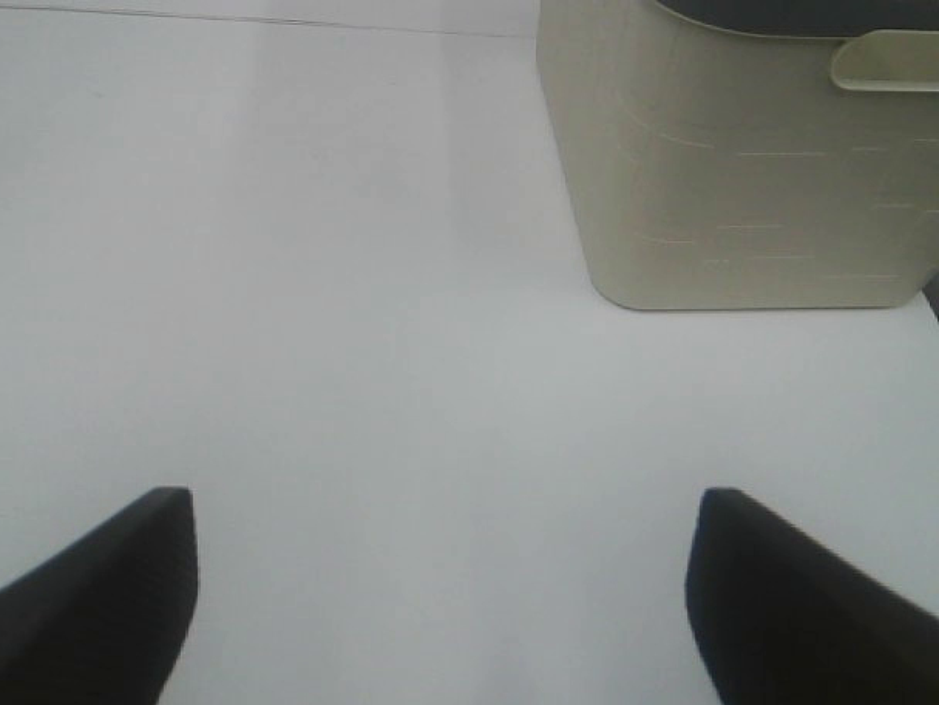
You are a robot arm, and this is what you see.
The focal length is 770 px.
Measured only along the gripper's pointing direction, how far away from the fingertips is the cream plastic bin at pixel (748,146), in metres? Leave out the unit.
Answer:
0.289
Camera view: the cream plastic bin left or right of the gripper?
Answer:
right
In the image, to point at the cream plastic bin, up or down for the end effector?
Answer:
up
